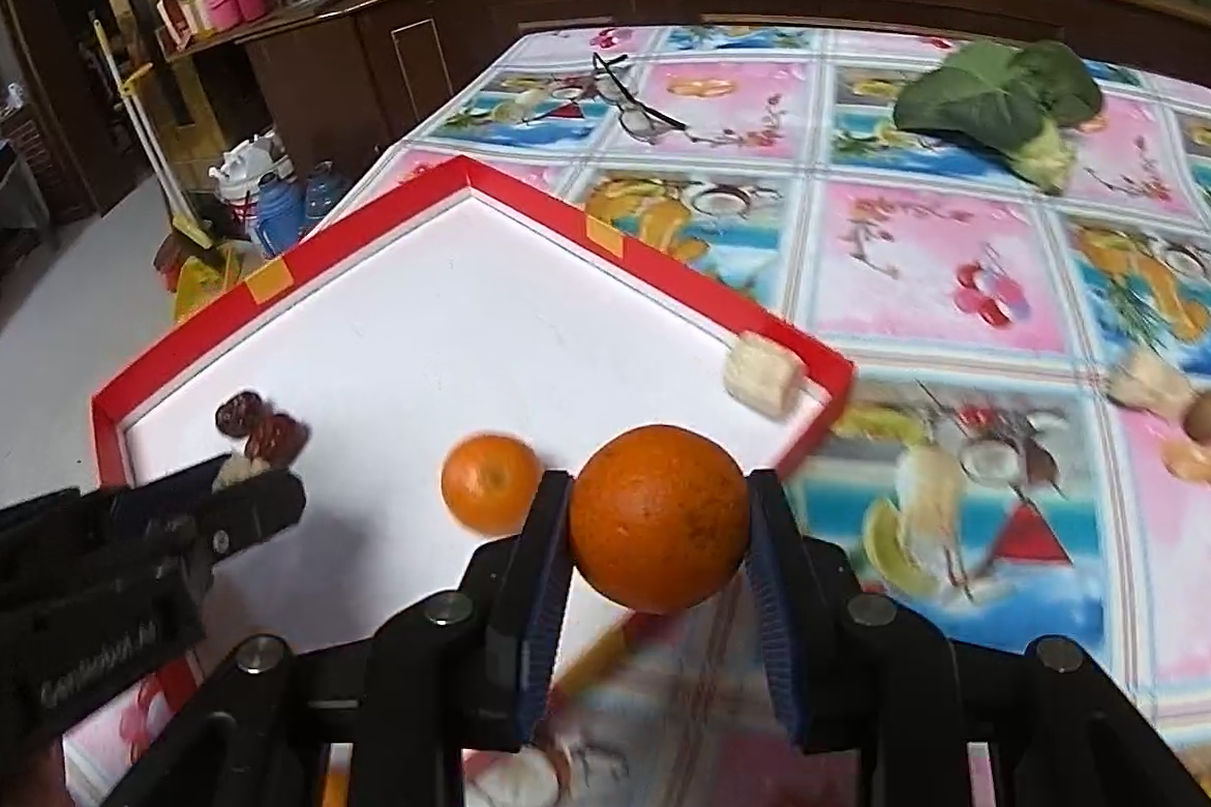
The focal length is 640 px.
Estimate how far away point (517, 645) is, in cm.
7.1
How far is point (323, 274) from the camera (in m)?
0.301
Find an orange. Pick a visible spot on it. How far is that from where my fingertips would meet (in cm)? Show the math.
Where the fingertips would meet: pixel (659, 507), depth ~ 12.9 cm
Orange: pixel (659, 505), depth ~ 9.9 cm
Ahead = object depth - fingertip depth = 9.9 - 12.9 = -3.0 cm
Right of the fingertips ~ 0.0 cm
Down from the fingertips ~ -0.9 cm
Straight-line distance = sqrt(ahead**2 + right**2 + down**2) = sqrt((-3.0)**2 + 0.0**2 + (-0.9)**2) = 3.1 cm
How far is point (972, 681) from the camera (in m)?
0.066
